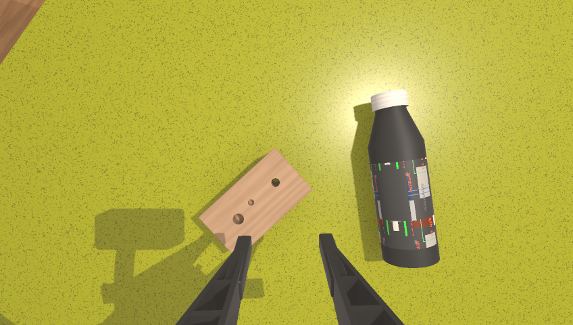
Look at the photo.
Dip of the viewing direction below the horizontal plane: 88 degrees
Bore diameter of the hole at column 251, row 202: 0.2 inches
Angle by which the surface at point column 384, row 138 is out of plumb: 43 degrees
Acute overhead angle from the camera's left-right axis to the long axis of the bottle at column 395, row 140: 82 degrees
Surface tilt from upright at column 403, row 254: 55 degrees
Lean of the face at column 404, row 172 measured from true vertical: 76 degrees
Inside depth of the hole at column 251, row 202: 0.2 inches
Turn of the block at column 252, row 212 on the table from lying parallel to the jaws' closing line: 41 degrees
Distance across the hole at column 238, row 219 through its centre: 0.3 inches
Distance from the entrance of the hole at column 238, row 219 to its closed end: 0.5 inches
